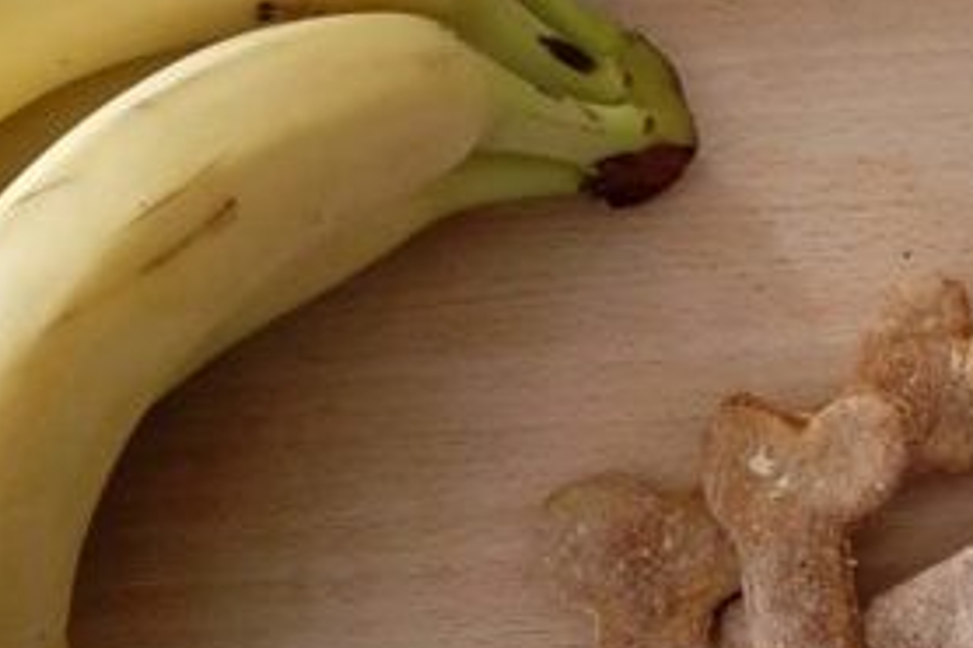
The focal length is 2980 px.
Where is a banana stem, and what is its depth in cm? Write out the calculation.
Location: (600, 131)
Edge pixels: (495, 124), (691, 141)
Span in the image = √((691 − 495)² + (141 − 124)²) = 197 px
True span ≈ 3.6 cm
Distance = focal length × true span ÷ span in the image = 2980 × 3.6 ÷ 197 = 54.5 cm
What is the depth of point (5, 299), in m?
0.467
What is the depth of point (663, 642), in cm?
54.3
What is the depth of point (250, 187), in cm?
48.1
